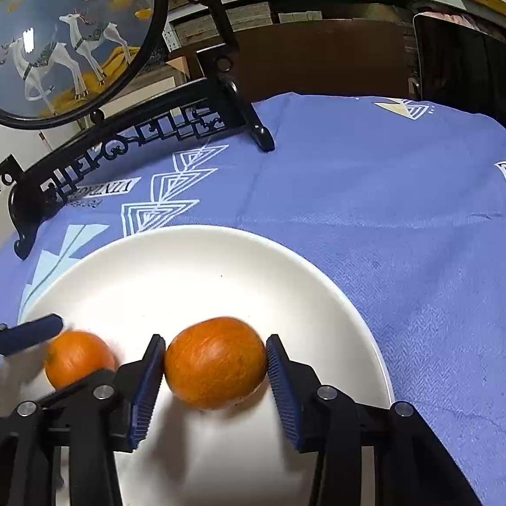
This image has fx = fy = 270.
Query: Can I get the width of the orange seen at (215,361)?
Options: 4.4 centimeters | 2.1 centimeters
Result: 4.4 centimeters
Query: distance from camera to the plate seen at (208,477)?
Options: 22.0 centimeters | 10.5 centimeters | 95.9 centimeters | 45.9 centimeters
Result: 10.5 centimeters
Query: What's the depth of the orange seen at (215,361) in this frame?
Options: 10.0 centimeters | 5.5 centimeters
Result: 10.0 centimeters
